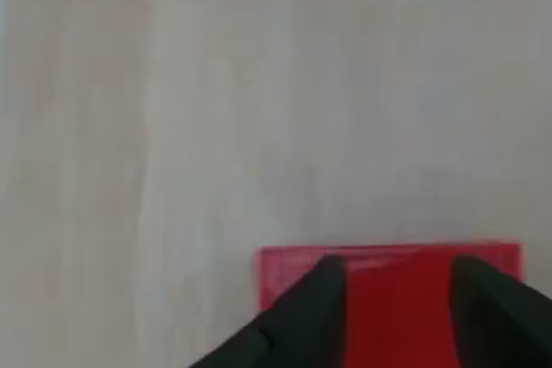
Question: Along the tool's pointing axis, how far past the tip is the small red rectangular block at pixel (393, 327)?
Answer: 0.3 in.

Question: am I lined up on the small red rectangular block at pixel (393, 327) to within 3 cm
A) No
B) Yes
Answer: B

